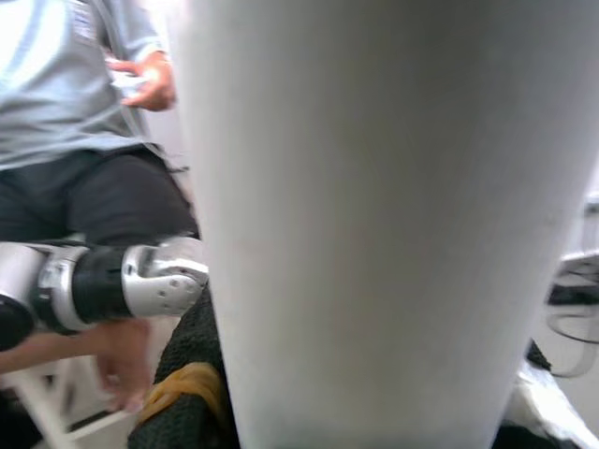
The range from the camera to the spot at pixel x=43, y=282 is 0.272 meters.
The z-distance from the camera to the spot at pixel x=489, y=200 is 0.042 meters.
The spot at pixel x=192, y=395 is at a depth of 0.060 meters.
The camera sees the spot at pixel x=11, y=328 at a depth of 0.265 meters.
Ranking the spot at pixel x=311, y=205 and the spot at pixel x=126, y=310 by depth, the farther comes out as the spot at pixel x=126, y=310.
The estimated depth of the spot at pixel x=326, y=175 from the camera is 0.042 meters.
